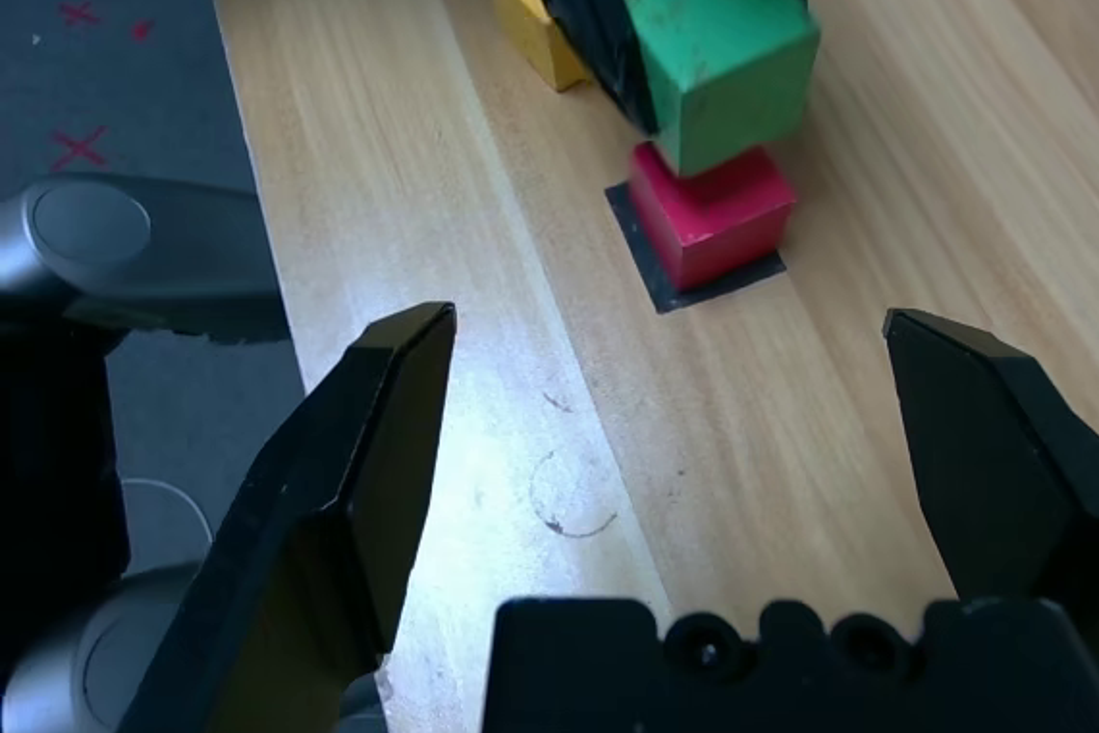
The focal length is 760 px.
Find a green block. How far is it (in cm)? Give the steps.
Location: (725, 29)
Opposite edges: (648, 76), (815, 20)
Apparent span = sqrt((815 - 648)^2 + (76 - 20)^2) = 176 px
Real span ≈ 4.3 cm
Depth = focal length * real span / apparent span = 760 * 4.3 / 176 = 18.6 cm
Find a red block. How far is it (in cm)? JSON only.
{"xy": [718, 218], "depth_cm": 23.4}
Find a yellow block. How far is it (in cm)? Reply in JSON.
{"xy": [529, 26], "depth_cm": 27.9}
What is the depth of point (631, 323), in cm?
26.3
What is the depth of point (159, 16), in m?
1.306
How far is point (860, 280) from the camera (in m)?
0.265
